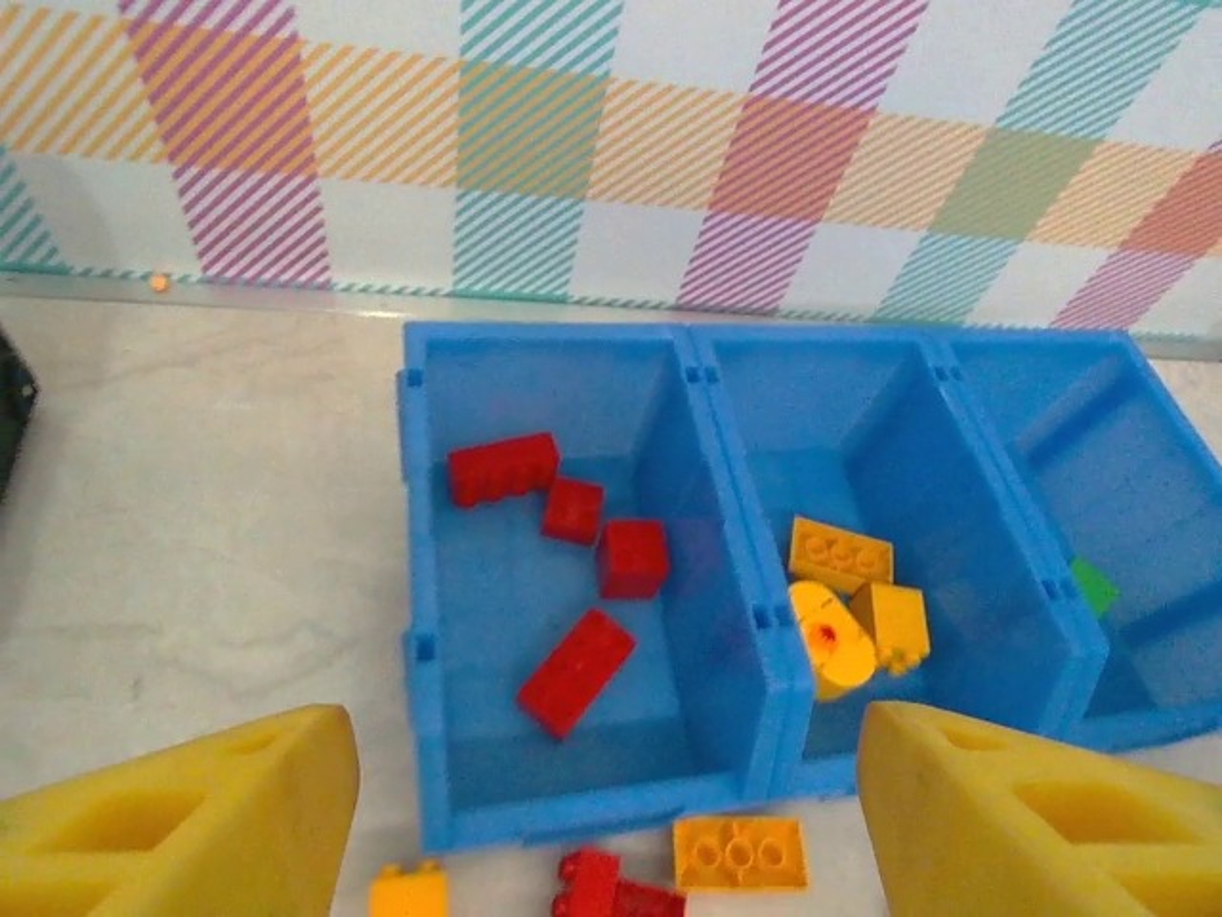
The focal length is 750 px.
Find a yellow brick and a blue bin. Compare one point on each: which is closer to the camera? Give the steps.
Yellow brick: at (722, 854), depth ~ 35.2 cm
Blue bin: at (676, 740), depth ~ 39.4 cm
Depths: 35.2 < 39.4
Closer to the camera: yellow brick
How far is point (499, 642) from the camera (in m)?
0.407
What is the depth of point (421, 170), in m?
0.481
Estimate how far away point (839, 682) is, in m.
0.395
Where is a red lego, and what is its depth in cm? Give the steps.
Pixel: (562, 688)
Edge pixels: (538, 718), (616, 624)
Apparent size = sqrt((616 - 538)**2 + (718 - 624)**2) = 122 px
Real size ~ 6.3 cm
Depth = focal length * real size / apparent size = 750 * 6.3 / 122 = 38.7 cm
